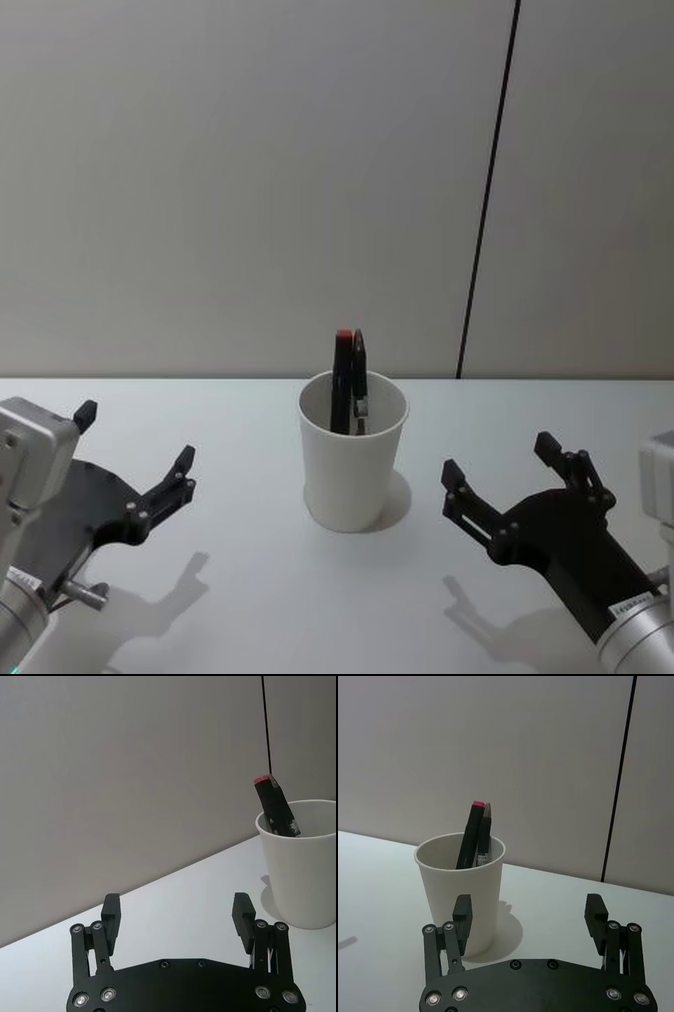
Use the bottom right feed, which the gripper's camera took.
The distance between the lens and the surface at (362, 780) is 21 in.
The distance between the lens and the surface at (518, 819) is 18 in.
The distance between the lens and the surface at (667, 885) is 16 in.
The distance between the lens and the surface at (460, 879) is 9 in.
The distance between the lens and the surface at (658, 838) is 15 in.
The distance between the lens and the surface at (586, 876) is 17 in.
